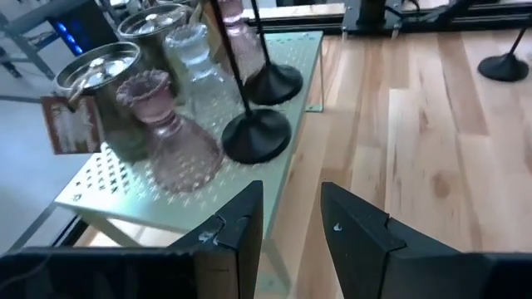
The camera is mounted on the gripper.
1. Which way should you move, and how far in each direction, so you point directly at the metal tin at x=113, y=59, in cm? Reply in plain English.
Adjust 15.1 cm left and 5.2 cm up.
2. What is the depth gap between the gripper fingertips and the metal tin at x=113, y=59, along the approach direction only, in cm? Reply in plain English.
16.0 cm forward.
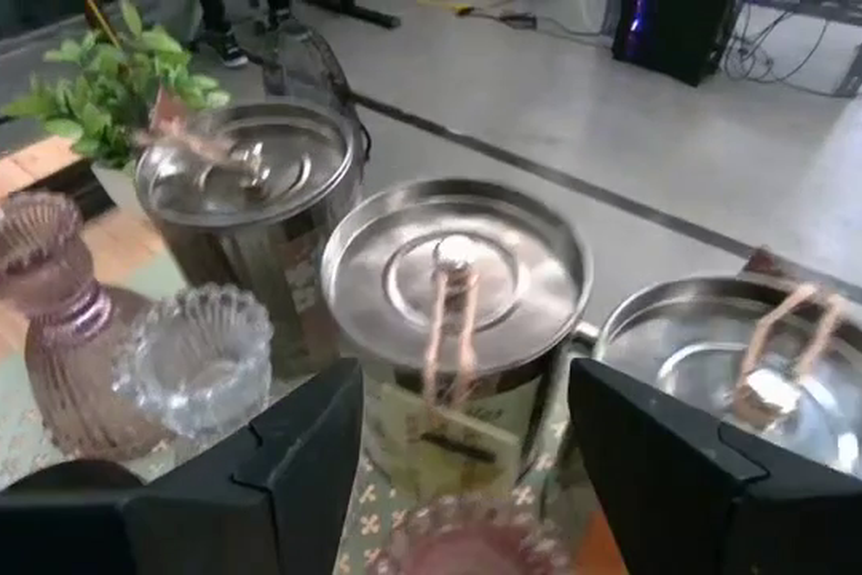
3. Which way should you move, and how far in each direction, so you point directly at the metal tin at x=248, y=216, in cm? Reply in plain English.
Adjust 6.8 cm left and 2.0 cm up.
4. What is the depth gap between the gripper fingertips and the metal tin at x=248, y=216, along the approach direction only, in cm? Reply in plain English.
6.4 cm forward.
